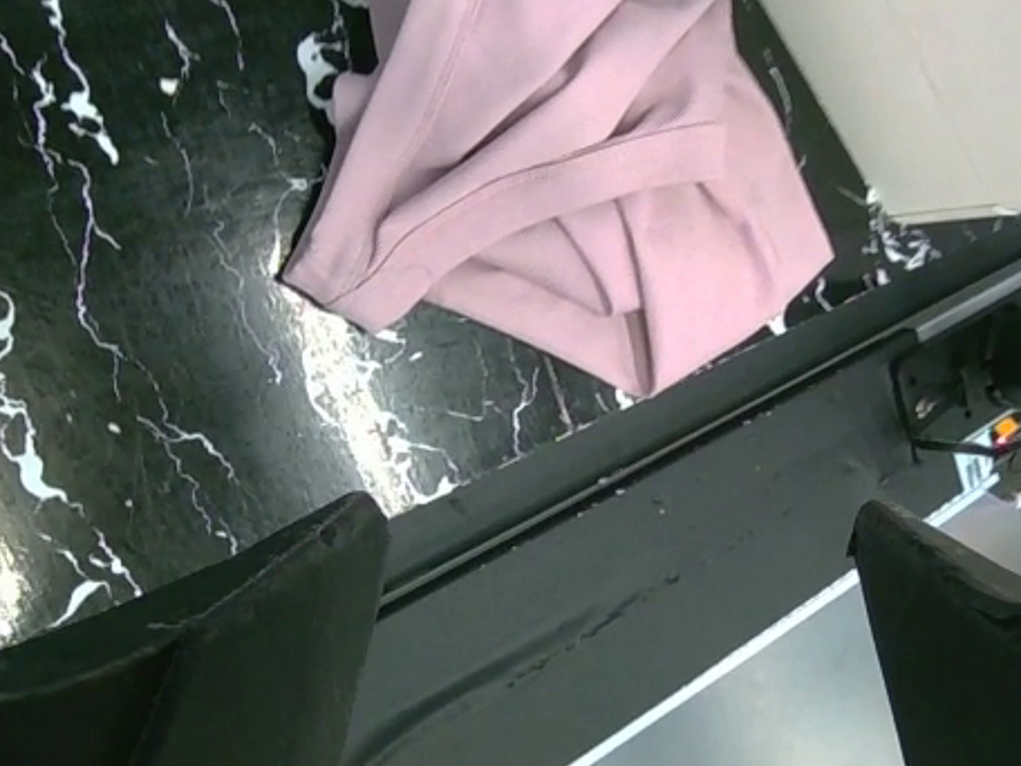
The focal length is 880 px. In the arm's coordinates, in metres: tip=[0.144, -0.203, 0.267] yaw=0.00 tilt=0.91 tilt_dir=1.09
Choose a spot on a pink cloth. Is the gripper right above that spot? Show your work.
Pink cloth: at (567, 169)
Going straight down, the gripper lands at: (321, 392)
Error right in the picture ≈ 0.090 m
Error up in the picture ≈ 0.094 m
Picture right, in the arm's axes = (cos(yaw), sin(yaw)) = (cos(0.00), sin(0.00)) = (1.000, 0.000)
Picture up, in the arm's axes = (-sin(yaw), cos(yaw)) = (0.000, 1.000)
Move = error right × picture right + error up × picture up = 0.090 × (1.000, 0.000) + 0.094 × (0.000, 1.000) = (0.090, 0.094) m
Target = tip + move = (0.144, -0.203) + (0.090, 0.094) = (0.234, -0.109) m
Distance to move = √(0.090² + 0.094²) = 0.130 m
Lined up (within 0.02 m)? 0.130 ≥ 0.02, so no
